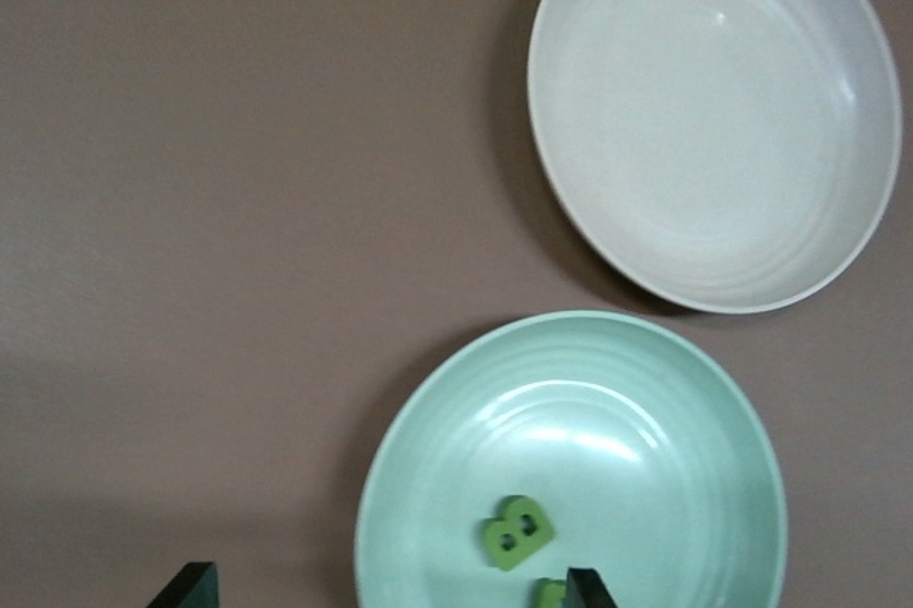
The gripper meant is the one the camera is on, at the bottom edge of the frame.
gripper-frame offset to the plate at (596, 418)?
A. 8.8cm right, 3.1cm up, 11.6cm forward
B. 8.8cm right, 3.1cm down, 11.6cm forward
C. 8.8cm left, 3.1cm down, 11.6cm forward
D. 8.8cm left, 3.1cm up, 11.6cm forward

A

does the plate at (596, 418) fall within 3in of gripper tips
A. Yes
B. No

B

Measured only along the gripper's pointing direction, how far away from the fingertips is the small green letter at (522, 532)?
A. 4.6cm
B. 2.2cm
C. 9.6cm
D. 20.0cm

C

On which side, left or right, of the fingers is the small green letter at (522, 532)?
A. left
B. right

B

